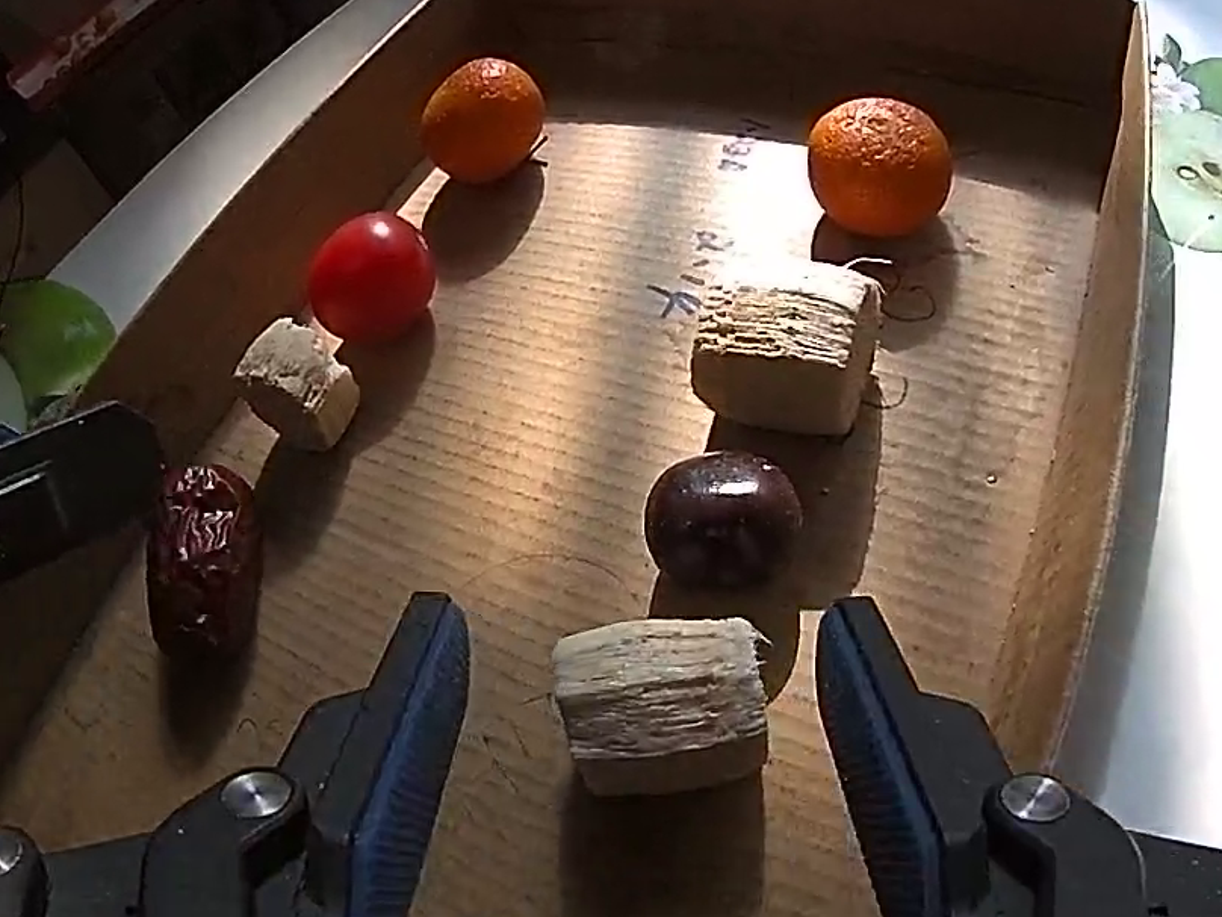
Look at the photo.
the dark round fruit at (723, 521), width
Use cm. To fit around the dark round fruit at (723, 521), the fingers should spread 2.7 cm.
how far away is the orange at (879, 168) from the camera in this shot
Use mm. In camera coordinates, the orange at (879, 168) has a depth of 193 mm.
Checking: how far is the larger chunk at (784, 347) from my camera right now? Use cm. The z-distance from the camera to the larger chunk at (784, 347) is 16.2 cm.
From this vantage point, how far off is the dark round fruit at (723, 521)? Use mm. The camera is separated from the dark round fruit at (723, 521) by 153 mm.
